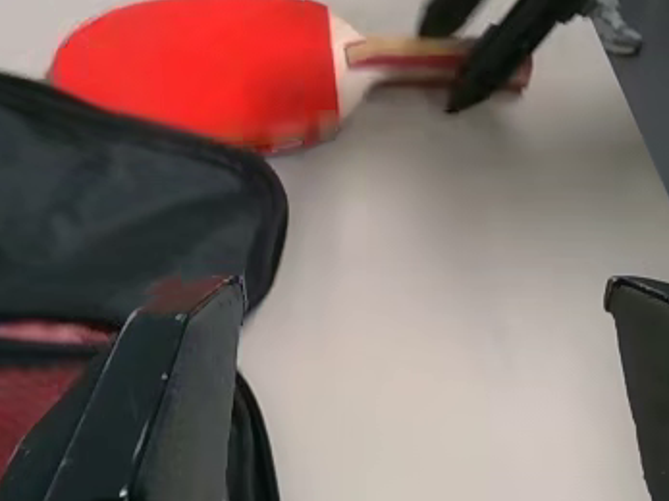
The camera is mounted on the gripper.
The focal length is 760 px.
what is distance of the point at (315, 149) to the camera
It's 14.8 inches away.

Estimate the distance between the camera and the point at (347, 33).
About 16.3 inches from the camera.

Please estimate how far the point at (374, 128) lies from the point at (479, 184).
About 2.5 inches, straight-line.

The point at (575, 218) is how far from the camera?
Roughly 13.7 inches from the viewpoint.

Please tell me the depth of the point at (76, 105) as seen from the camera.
Depth: 13.9 inches.

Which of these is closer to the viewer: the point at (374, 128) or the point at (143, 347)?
The nearer one is the point at (143, 347).

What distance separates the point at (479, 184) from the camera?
The camera is 14.3 inches from the point at (479, 184).

